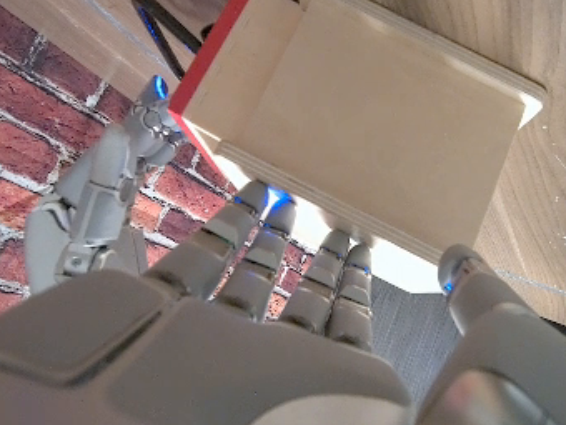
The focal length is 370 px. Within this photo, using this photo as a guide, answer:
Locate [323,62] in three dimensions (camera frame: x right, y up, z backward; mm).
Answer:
(23, 72, -199)

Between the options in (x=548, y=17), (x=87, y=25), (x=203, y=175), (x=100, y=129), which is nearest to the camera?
(x=548, y=17)

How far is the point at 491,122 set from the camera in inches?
7.21

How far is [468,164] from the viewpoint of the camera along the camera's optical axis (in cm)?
17.7

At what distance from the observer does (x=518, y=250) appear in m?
0.42

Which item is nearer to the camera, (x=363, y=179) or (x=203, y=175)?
(x=363, y=179)

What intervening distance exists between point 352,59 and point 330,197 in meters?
0.07

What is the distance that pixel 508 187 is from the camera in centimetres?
30.2

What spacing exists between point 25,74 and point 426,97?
0.62 meters

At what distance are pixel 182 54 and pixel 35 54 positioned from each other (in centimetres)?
33.2

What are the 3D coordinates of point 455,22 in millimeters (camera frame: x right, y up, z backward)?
(91, 92, -188)

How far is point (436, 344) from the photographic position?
6.812 ft

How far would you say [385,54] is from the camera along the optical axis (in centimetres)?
19.9

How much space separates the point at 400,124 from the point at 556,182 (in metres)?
0.17

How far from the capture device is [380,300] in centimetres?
231.6

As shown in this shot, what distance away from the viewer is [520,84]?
0.610 feet

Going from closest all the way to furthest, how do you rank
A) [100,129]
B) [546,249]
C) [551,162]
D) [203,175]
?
1. [551,162]
2. [546,249]
3. [100,129]
4. [203,175]

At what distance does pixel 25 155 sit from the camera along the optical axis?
2.070 ft

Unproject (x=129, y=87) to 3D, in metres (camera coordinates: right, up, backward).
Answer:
(-0.228, 0.175, -0.631)

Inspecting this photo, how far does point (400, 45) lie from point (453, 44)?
1.14 inches

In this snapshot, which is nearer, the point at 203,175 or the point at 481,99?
the point at 481,99
